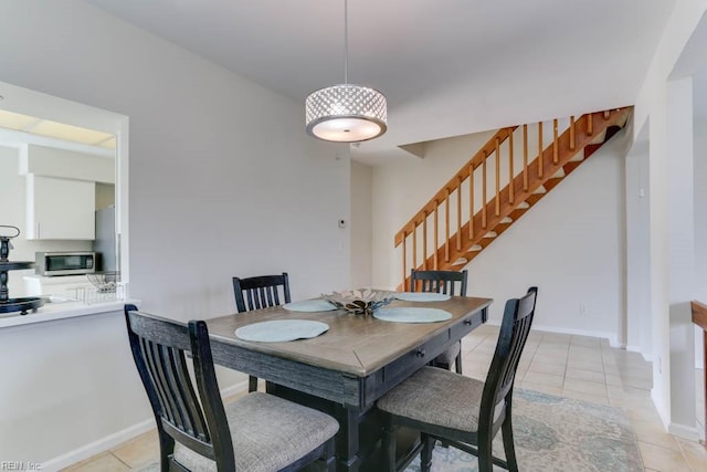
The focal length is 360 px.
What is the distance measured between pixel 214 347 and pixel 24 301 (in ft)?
3.77

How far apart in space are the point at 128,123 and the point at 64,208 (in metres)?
2.66

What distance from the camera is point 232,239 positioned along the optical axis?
279 centimetres

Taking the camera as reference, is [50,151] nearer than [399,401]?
No

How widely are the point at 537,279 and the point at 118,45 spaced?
4.90 metres

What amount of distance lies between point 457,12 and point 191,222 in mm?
2130

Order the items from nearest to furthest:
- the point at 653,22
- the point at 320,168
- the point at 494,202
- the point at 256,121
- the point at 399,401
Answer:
the point at 399,401 → the point at 653,22 → the point at 256,121 → the point at 320,168 → the point at 494,202

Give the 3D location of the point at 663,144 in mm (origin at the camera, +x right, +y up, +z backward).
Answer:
(1995, 590, -2322)

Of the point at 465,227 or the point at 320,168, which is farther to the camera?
the point at 465,227

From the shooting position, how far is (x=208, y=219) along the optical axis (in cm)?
261

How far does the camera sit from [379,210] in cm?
648

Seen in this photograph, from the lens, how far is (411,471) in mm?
1856

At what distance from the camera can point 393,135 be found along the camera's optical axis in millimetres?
4395

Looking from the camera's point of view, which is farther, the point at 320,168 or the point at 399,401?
the point at 320,168

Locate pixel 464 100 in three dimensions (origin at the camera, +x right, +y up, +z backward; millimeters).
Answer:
(1027, 1257, -3338)

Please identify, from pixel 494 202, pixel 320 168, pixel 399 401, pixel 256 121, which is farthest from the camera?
pixel 494 202

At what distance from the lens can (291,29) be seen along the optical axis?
221cm

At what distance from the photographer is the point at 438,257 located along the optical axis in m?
4.80

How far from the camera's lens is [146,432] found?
2229 millimetres

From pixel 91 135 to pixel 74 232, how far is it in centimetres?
118

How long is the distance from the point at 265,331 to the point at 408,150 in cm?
444

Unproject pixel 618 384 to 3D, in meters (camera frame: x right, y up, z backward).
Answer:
(2.17, -1.22, -2.96)

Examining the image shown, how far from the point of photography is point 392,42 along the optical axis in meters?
2.36
